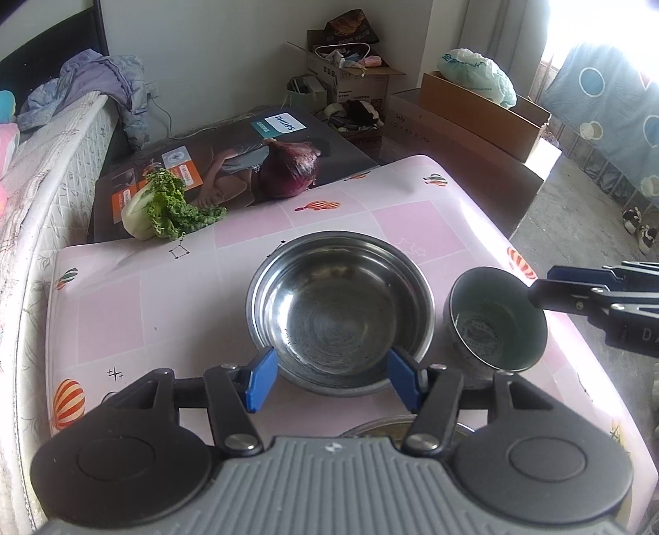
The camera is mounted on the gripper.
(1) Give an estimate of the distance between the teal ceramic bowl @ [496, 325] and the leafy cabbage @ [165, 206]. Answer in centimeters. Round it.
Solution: 46 cm.
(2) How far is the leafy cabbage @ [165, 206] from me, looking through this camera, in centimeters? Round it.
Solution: 39 cm.
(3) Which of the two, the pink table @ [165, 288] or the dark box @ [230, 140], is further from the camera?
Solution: The dark box.
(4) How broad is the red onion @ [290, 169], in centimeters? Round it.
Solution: 9 cm.
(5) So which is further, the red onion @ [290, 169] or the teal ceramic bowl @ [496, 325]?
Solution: The red onion.
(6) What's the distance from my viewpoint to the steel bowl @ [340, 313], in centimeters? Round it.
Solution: 31 cm.
